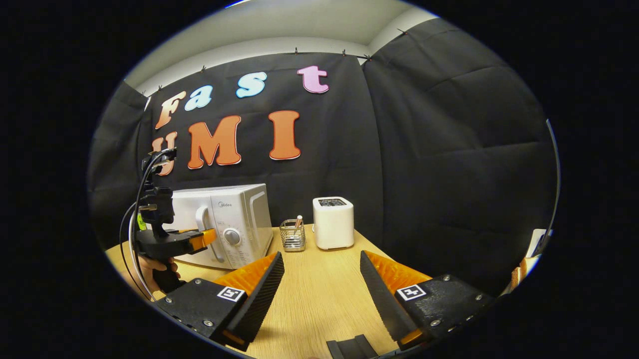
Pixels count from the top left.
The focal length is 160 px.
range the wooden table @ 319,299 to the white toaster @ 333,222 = 24.8 cm.
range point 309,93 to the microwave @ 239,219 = 81.0 cm.
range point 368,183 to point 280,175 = 45.7 cm.
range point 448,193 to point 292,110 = 86.1 cm.
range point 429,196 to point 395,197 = 19.7 cm.
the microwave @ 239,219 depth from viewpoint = 30.8 cm.
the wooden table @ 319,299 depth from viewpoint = 23.6 cm.
